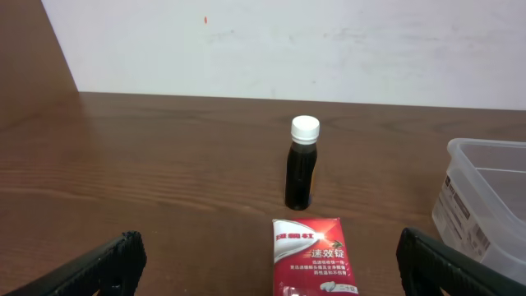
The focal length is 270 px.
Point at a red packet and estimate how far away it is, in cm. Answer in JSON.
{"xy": [313, 270], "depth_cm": 22.4}
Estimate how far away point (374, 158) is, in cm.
42.0
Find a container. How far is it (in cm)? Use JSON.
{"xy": [479, 210], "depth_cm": 22.9}
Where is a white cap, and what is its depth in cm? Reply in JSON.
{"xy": [306, 123], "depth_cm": 28.1}
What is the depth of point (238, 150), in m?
0.445
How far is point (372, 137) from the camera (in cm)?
47.3
